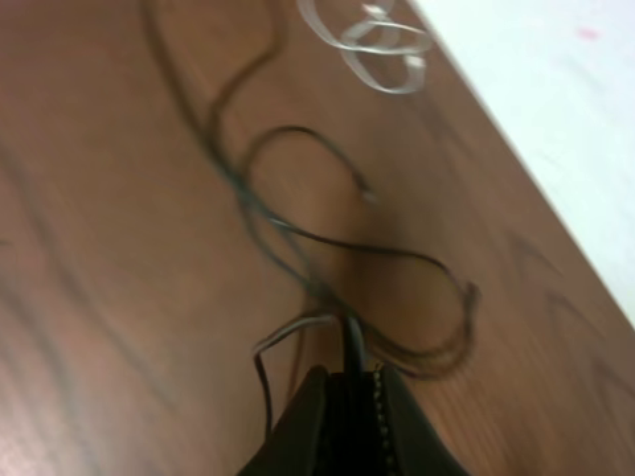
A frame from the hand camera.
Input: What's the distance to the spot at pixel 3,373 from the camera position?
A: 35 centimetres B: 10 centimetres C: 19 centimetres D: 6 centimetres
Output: A
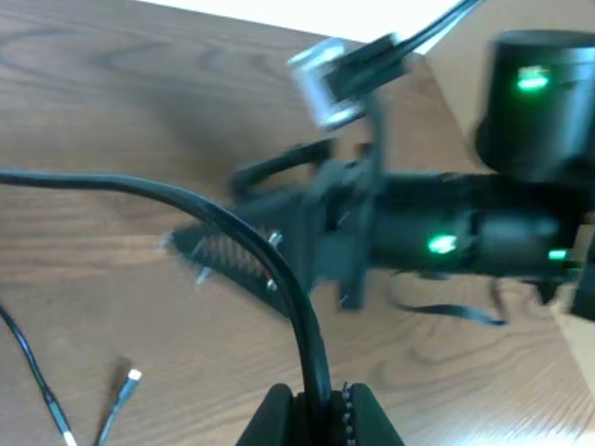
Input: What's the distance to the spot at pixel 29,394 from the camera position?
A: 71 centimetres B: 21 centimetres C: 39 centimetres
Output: C
